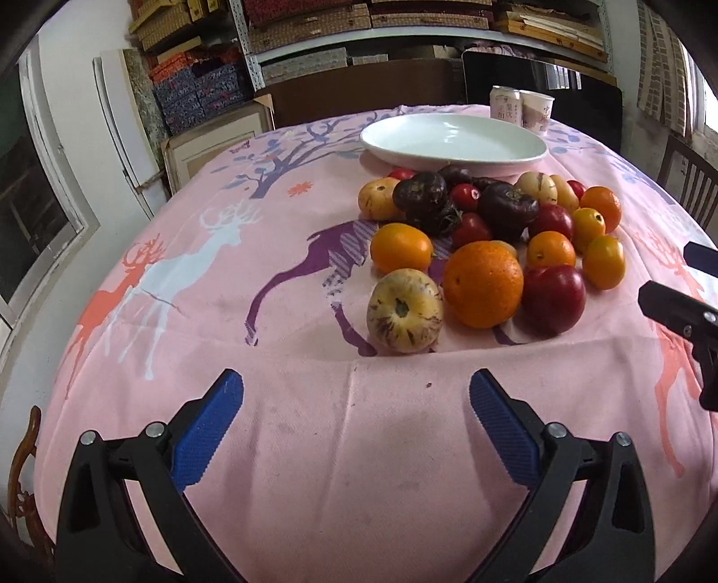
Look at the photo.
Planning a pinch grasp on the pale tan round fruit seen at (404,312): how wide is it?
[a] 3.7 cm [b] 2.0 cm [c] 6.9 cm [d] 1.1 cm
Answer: [a] 3.7 cm
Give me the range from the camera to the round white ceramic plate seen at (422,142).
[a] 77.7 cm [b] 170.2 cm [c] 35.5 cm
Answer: [c] 35.5 cm
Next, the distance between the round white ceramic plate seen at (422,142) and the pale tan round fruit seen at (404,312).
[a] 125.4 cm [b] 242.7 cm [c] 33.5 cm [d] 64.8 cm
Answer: [c] 33.5 cm
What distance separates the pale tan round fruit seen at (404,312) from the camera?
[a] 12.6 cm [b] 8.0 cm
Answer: [a] 12.6 cm
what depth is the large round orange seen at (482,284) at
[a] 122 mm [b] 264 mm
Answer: [a] 122 mm
